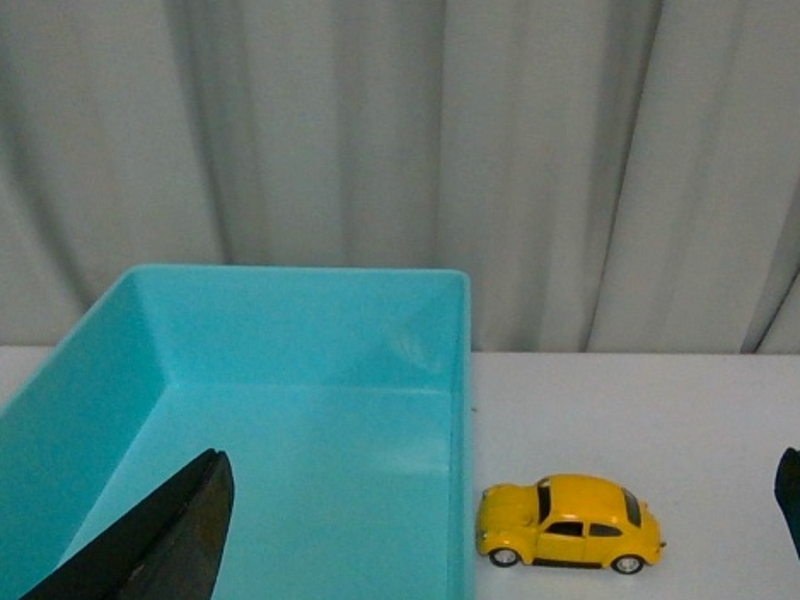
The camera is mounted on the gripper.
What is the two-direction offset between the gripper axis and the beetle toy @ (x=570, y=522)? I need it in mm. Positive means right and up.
[+67, -222]
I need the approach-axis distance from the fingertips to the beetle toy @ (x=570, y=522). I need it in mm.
192
